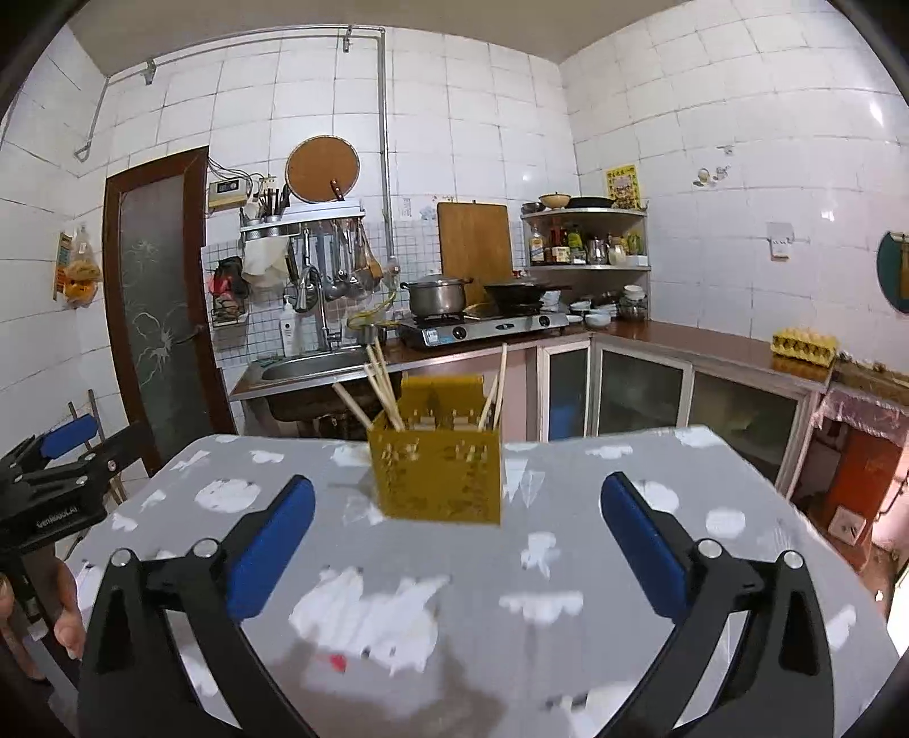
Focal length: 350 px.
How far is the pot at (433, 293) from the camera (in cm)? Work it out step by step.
Real size ≈ 18.0 cm
Opposite edges: (436, 273), (439, 315)
Apparent size = √((439 − 436)² + (315 − 273)²) = 42 px
Distance from the camera = focal length × real size / apparent size = 350 × 18.0 / 42 = 150.0 cm
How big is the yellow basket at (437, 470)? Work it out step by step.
Real size ≈ 18.1 cm
Opposite edges: (433, 376), (435, 520)
Apparent size = √((435 − 433)² + (520 − 376)²) = 144 px
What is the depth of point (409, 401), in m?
0.450
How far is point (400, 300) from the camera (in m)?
1.723
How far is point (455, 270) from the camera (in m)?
1.800
